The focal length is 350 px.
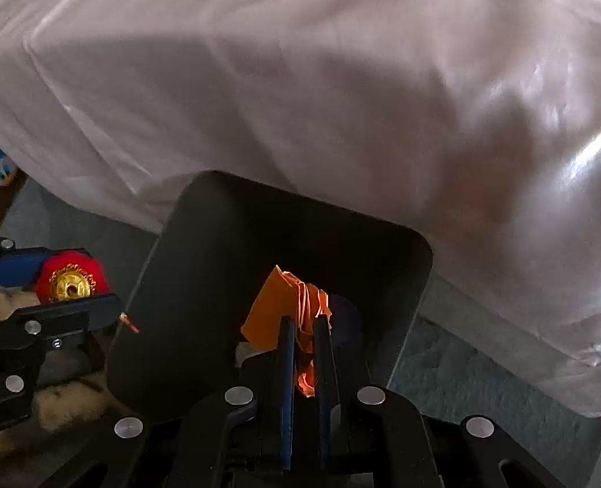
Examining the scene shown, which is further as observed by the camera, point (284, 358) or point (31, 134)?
point (31, 134)

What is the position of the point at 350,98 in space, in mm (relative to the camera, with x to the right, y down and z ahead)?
(17, -50, 113)

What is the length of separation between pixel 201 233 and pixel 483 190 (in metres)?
0.227

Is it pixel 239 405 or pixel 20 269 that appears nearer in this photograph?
pixel 239 405

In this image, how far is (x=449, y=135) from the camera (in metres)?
0.105

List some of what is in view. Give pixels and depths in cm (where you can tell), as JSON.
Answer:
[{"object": "bin", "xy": [197, 266], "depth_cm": 29.9}, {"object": "pink cloth", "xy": [357, 65], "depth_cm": 9.8}, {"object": "crumpled orange paper", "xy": [276, 315]}, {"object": "furry rug", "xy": [65, 407], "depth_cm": 20.8}]

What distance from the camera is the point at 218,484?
4.8 cm

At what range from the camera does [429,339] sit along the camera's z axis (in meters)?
0.414

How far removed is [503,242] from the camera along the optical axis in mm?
147

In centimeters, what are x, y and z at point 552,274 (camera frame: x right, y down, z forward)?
(12.2, 1.5, 13.9)

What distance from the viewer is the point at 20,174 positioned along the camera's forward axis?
2.096ft

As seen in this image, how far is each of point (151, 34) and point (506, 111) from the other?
13.7 centimetres

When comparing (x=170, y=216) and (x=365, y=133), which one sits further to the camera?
(x=170, y=216)

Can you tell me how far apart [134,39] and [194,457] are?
6.16 inches

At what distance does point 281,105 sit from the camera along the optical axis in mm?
134

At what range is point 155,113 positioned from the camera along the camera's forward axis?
0.188 metres

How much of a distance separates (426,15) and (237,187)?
20.6cm

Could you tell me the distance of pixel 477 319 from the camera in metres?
0.248
